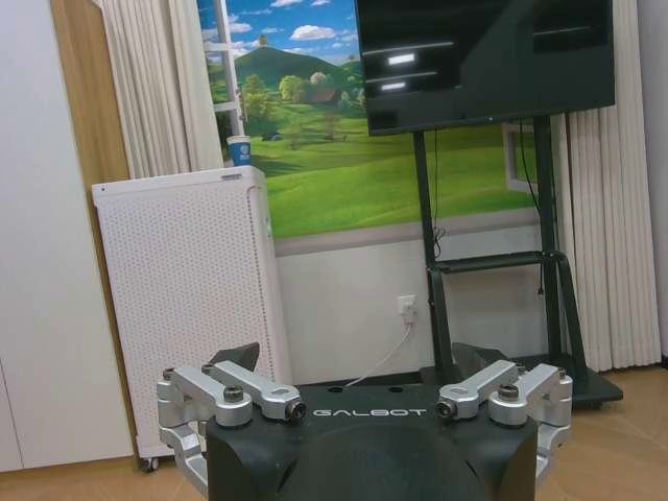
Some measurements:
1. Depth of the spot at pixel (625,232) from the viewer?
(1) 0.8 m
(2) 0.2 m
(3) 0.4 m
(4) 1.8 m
(4) 1.8 m
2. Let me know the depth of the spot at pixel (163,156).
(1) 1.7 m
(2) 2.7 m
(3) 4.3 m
(1) 1.7 m
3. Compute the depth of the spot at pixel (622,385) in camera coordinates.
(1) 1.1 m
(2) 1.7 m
(2) 1.7 m
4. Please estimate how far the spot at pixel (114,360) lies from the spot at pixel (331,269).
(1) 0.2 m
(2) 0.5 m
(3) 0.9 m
(3) 0.9 m
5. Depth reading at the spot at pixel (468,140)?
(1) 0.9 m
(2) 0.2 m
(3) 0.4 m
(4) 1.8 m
(4) 1.8 m
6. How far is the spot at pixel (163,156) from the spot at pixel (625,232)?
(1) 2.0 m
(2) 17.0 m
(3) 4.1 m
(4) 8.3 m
(1) 2.0 m
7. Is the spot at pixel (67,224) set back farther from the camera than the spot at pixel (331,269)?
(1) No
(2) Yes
(1) No
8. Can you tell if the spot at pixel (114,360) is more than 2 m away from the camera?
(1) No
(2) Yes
(1) No
